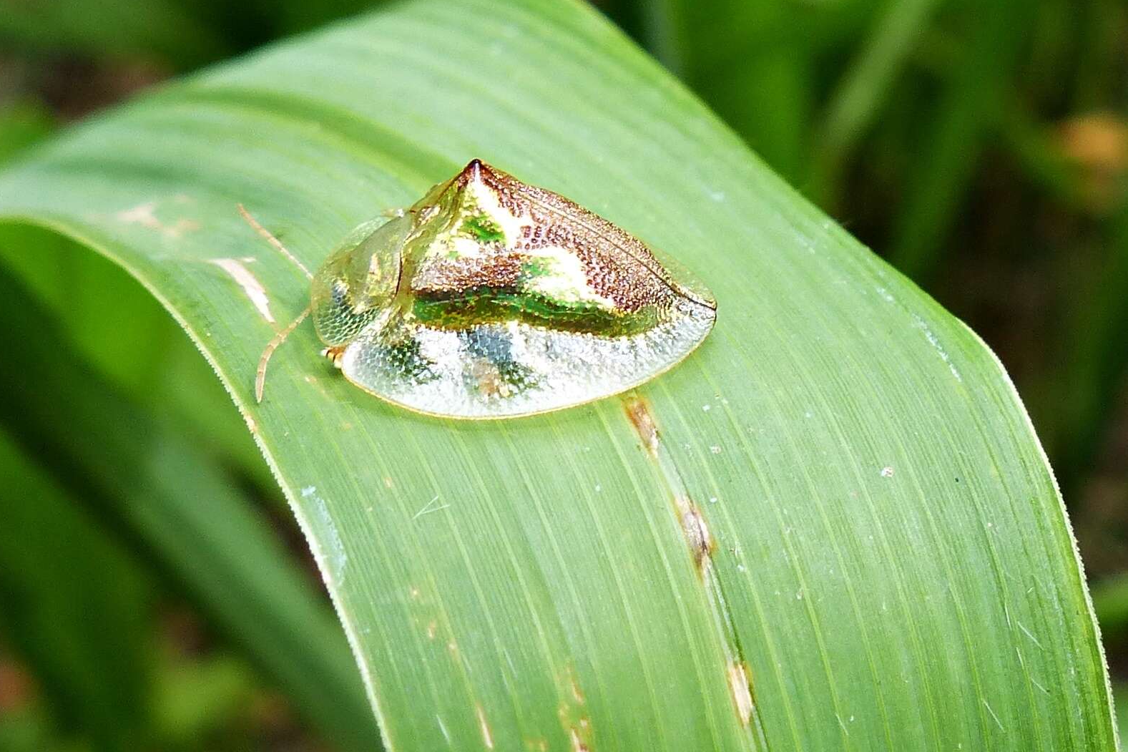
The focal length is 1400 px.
[INFO] the translucent beetle shell camera distance: 0.041 m
[INFO] depth to the point at <524, 388>: 0.037 m
[INFO] distance between the point at <846, 619> and the point at <1045, 573>: 0.005 m
[INFO] the point at <494, 421> camera distance: 0.036 m
